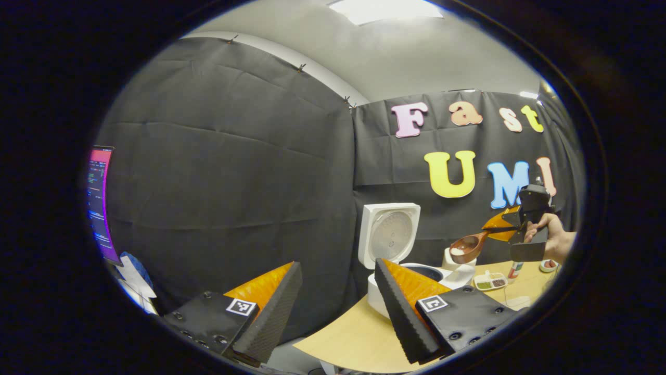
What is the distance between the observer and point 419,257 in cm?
92.1

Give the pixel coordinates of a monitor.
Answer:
(99, 203)

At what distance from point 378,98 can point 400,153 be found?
9.120 feet

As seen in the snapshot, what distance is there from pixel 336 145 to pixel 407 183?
0.596 metres

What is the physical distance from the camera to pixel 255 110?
655 mm

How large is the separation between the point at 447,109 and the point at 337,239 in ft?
4.551

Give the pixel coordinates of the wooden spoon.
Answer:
(465, 248)

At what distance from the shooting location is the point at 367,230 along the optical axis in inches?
19.85

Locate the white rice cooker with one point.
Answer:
(452, 278)

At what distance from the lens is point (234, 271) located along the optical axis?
0.541 metres

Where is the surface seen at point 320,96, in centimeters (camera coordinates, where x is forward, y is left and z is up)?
(108.6, 10.7, 82.1)

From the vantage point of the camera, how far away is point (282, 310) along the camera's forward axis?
80 millimetres

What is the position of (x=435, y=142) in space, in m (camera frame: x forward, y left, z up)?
(0.962, -0.701, 0.373)

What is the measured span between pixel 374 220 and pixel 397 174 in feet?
2.317

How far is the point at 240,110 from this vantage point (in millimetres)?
587

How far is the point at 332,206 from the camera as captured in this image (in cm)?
110.3

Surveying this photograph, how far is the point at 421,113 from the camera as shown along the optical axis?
104.6 cm

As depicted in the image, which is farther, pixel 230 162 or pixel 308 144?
pixel 308 144

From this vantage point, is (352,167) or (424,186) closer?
(424,186)
